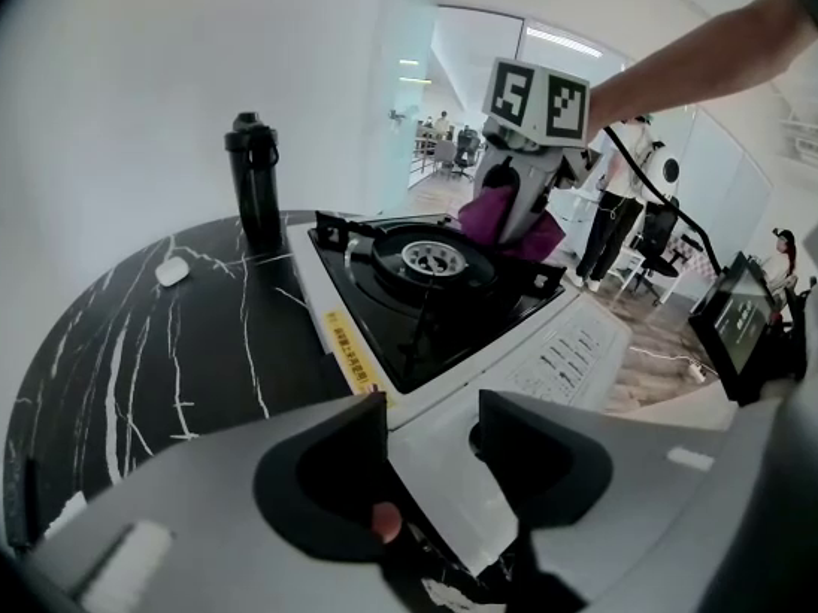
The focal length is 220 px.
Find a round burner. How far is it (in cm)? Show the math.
Location: (429, 258)
Edge pixels: (401, 254), (466, 262)
Apparent span = sqrt((466 - 401)^2 + (262 - 254)^2) = 65 px
Actual span: about 6.8 cm
Distance from the camera = focal length * actual span / apparent span = 220 * 6.8 / 65 = 23.0 cm
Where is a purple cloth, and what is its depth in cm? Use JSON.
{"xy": [482, 215], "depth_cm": 22.7}
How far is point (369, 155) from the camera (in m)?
1.495
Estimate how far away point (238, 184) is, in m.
0.280
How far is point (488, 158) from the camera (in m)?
0.240
